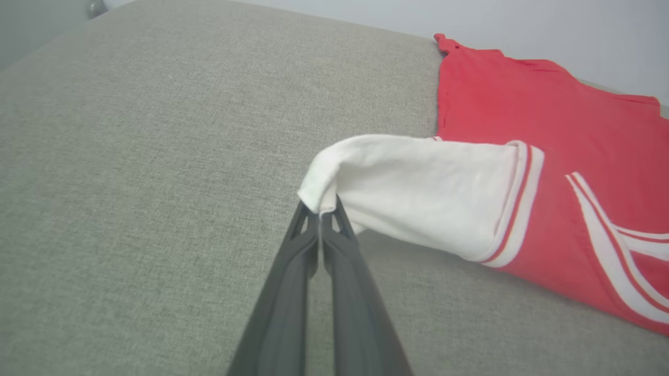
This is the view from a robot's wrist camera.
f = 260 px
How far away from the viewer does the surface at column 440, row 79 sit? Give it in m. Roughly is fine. roughly 0.29 metres
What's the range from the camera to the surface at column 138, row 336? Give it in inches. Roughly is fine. roughly 5 inches
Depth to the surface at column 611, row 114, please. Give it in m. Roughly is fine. roughly 0.31 metres
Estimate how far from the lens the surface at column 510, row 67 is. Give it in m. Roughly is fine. roughly 0.35 metres
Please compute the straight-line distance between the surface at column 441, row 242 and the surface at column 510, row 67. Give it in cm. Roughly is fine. roughly 34 centimetres
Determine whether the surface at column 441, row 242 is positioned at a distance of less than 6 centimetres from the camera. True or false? false
